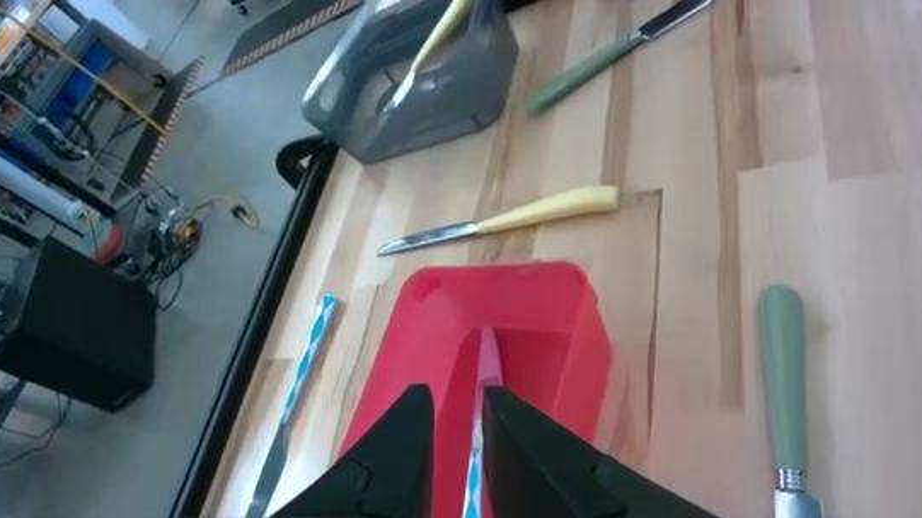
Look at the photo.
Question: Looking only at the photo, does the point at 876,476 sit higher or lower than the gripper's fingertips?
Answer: Lower.

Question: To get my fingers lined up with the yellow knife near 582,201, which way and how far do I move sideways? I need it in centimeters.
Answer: 11.0 centimeters to the right.

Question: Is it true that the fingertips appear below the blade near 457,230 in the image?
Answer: Yes.

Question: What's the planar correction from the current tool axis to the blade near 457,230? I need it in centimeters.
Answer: 2.9 centimeters to the right and 3.6 centimeters down.

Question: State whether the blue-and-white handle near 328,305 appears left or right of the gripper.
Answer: Left.

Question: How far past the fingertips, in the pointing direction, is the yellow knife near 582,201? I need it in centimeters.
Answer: Around 29.0 centimeters.

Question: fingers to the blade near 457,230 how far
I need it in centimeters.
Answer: Around 35.1 centimeters.

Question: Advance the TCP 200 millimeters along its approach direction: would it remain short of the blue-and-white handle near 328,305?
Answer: Yes.

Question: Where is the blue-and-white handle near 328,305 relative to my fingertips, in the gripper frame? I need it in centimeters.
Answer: 8.2 centimeters to the left, 10.8 centimeters down and 36.9 centimeters forward.

